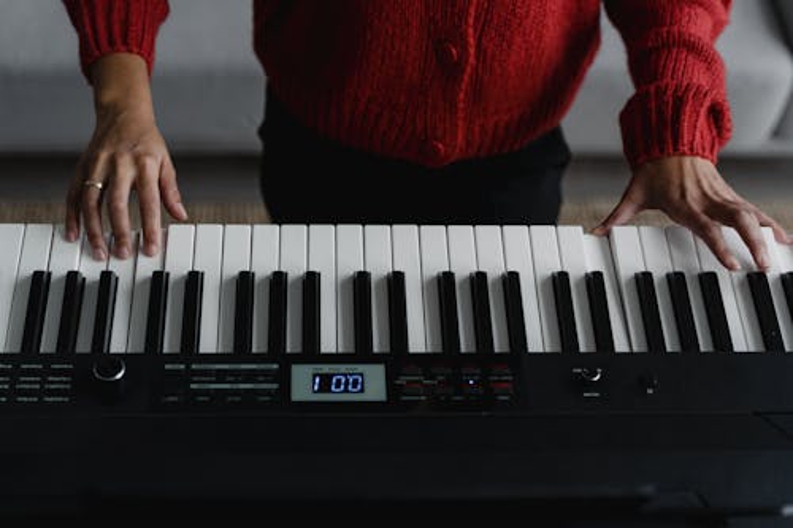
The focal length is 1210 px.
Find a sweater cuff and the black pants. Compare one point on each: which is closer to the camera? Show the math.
Sweater cuff: at (674, 122), depth ≈ 108.6 cm
Black pants: at (405, 184), depth ≈ 124.7 cm
Depths: 108.6 < 124.7
Closer to the camera: sweater cuff
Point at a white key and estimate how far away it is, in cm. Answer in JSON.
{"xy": [26, 278], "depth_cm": 98.2}
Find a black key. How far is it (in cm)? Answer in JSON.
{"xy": [35, 311], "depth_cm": 96.0}
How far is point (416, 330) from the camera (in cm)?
98.8
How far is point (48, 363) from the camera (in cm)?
93.5
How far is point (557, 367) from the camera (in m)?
0.961
